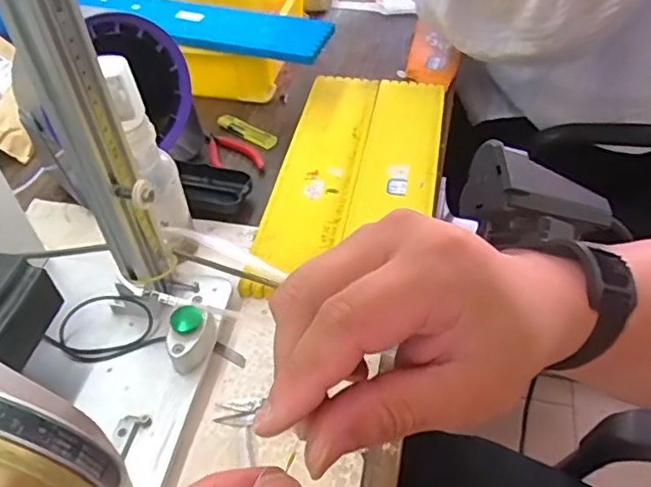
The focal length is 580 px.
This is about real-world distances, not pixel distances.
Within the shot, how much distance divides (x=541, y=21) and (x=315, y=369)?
1.816 feet

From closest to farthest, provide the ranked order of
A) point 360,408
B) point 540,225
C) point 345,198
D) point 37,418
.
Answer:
1. point 360,408
2. point 37,418
3. point 540,225
4. point 345,198

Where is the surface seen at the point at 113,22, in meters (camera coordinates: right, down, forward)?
(-0.187, -0.195, 0.515)

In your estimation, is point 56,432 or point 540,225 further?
point 540,225

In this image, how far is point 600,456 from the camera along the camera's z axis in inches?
19.42

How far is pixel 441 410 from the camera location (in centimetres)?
20.2

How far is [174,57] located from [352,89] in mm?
230

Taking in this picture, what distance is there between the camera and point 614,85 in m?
0.767

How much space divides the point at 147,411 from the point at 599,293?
321 mm

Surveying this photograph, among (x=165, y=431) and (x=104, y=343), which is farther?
(x=104, y=343)

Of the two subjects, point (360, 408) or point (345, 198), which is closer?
point (360, 408)

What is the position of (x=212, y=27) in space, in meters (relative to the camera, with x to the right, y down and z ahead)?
(-0.131, -0.251, 0.676)

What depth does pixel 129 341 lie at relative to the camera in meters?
0.470

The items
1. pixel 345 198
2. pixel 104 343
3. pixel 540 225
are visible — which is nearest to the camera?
pixel 540 225

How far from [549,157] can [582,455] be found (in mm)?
457

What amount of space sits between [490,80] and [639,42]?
0.679ft

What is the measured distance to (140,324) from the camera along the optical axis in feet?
1.567

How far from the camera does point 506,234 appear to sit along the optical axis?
0.294 m

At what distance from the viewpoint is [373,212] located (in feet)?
1.866

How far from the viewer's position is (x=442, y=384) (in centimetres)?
20.1

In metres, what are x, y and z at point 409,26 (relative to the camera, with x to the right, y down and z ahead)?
(0.119, -0.308, 0.817)

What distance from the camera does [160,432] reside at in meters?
0.411

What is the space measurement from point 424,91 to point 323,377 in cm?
58.7
